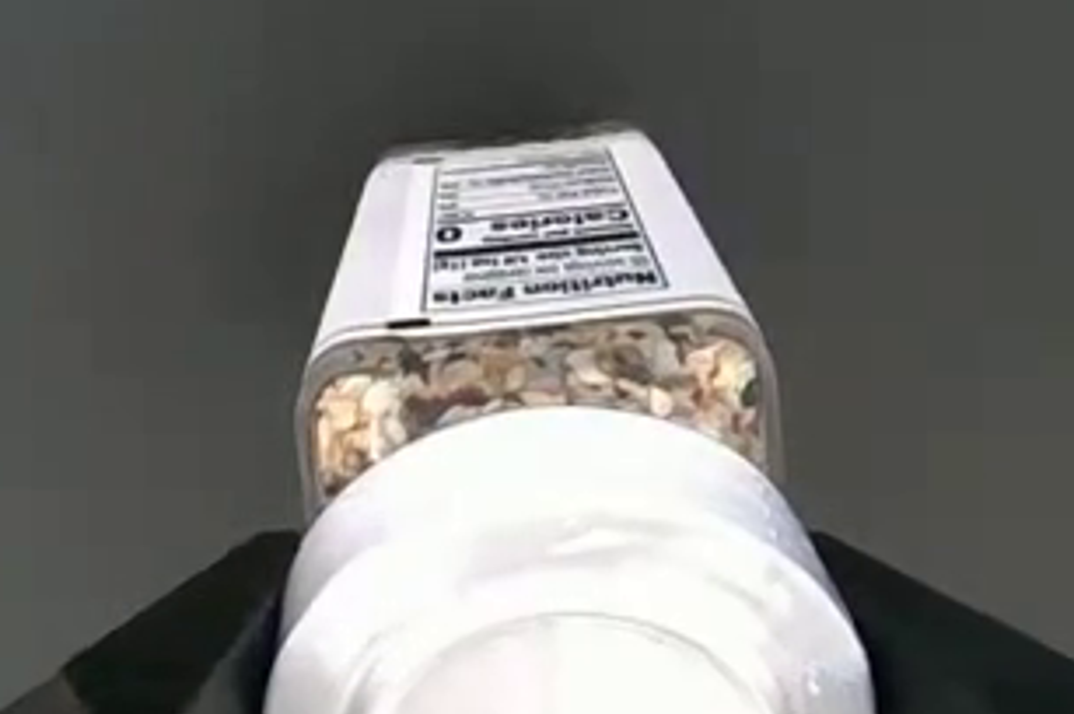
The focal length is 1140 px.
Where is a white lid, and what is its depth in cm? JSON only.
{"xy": [575, 705], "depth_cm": 7.8}
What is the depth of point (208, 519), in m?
0.185
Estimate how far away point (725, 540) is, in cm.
7.5
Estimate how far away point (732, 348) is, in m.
0.095
